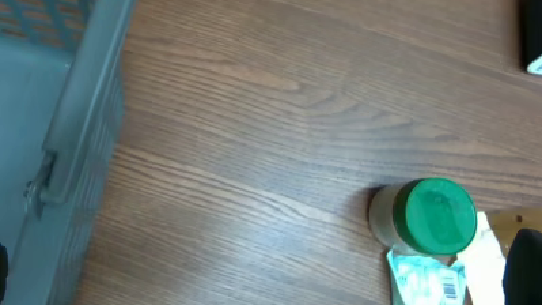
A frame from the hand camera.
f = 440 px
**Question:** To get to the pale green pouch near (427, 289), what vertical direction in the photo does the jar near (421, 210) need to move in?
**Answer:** Down

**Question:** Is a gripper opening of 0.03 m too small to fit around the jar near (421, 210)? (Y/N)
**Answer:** Y

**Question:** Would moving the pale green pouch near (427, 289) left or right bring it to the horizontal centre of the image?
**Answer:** Left

